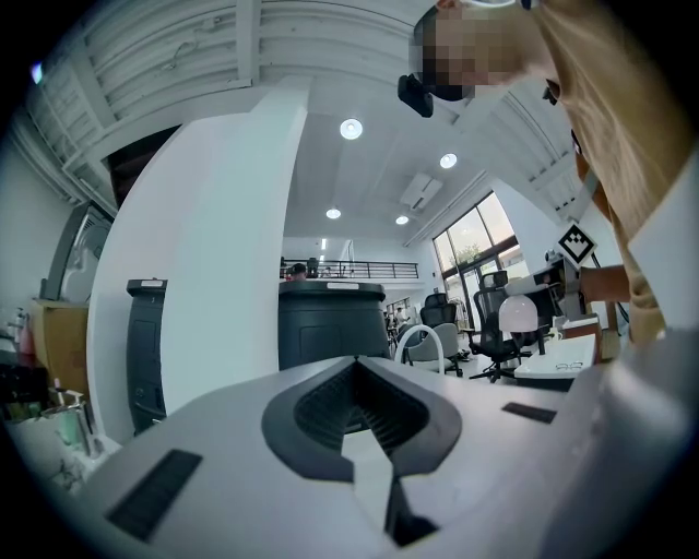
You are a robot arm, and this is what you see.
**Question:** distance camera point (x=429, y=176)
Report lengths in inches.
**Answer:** About 167.8in

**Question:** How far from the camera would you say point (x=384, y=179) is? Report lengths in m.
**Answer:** About 4.457m

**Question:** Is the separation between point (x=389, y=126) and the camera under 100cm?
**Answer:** Nope

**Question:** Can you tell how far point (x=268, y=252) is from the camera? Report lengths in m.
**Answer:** About 0.391m

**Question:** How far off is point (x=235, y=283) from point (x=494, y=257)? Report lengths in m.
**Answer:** About 6.148m

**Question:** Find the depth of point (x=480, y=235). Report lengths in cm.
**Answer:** About 461.5cm

